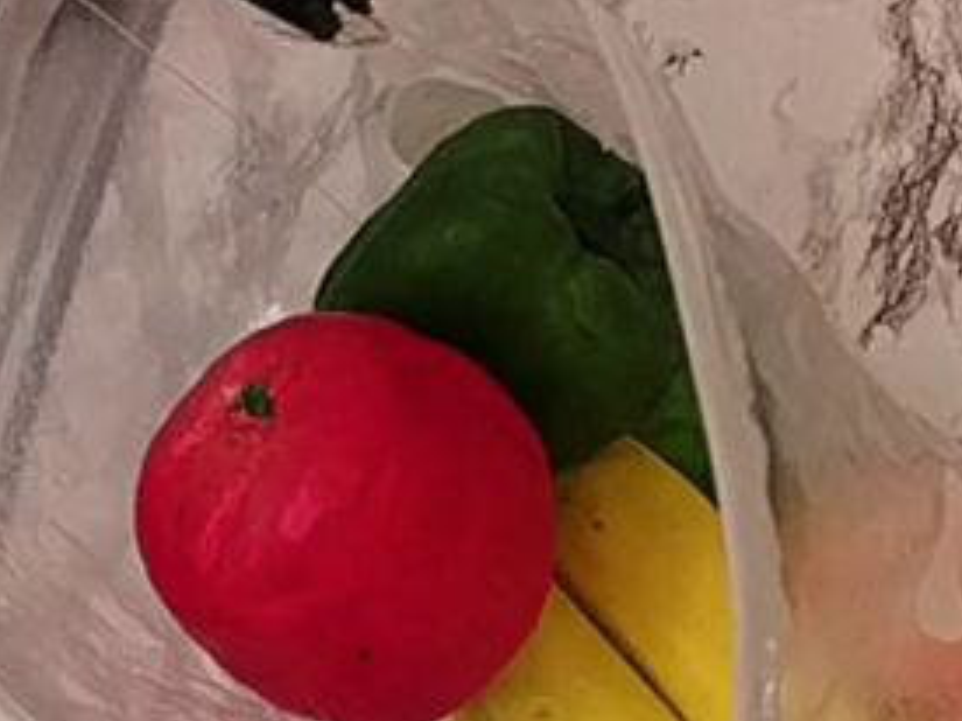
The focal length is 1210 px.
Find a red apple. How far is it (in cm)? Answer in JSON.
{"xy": [348, 519], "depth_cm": 18.1}
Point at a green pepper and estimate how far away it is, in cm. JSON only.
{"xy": [533, 267], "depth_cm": 21.8}
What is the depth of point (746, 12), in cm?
46.1
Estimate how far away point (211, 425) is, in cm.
18.8
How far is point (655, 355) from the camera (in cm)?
22.5
